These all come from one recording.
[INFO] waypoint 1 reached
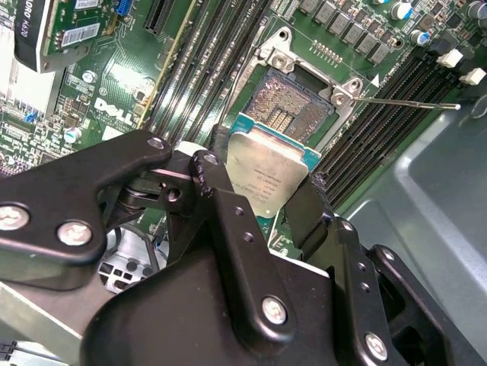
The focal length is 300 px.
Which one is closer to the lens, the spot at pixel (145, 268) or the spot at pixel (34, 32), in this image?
The spot at pixel (34, 32).

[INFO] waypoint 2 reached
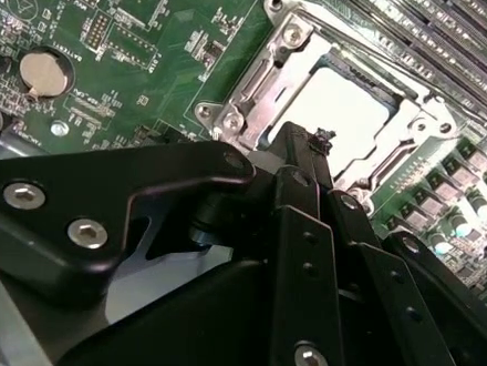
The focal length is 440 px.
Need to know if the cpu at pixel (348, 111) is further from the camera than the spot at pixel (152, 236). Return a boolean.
True

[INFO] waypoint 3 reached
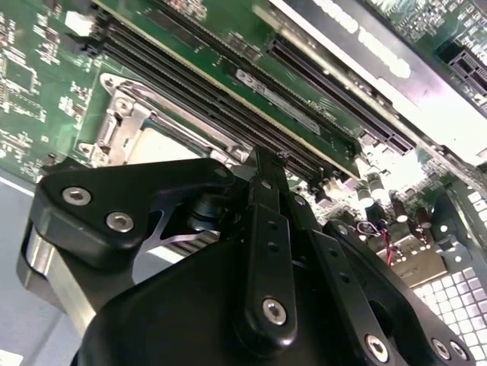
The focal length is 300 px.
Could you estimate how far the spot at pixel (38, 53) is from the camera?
156 millimeters.

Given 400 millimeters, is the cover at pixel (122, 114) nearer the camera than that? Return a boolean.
True

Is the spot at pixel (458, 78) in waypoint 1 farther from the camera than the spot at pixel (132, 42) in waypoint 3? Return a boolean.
True

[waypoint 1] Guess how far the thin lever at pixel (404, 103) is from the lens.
151 millimeters.

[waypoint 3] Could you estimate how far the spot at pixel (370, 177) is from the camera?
179 millimeters.

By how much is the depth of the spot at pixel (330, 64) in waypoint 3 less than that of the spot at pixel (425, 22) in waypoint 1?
99 millimeters.

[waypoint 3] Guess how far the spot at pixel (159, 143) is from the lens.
174 millimeters.

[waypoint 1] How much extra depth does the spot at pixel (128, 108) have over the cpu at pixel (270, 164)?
60 millimeters.

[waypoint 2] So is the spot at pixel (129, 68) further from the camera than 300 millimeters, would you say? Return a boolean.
False

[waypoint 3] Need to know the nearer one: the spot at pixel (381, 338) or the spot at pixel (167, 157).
The spot at pixel (381, 338).

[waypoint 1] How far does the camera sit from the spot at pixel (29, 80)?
183 millimeters.

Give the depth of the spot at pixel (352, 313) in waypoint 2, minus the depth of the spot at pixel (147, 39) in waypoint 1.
-92 millimeters.

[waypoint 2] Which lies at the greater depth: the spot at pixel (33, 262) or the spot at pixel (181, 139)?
The spot at pixel (181, 139).

